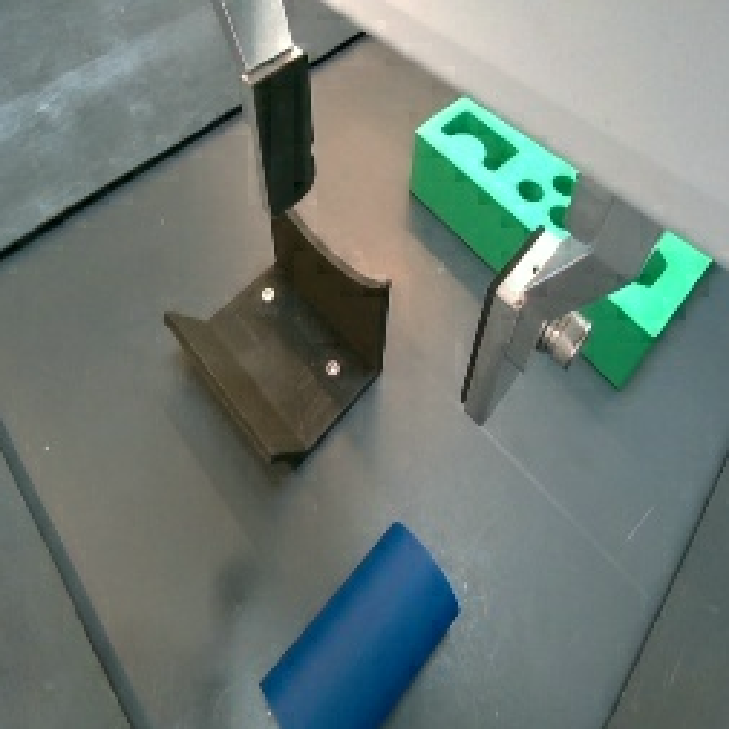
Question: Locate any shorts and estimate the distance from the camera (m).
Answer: Shorts not visible

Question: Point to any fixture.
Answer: (283, 358)

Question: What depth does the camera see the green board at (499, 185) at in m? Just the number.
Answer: 0.369

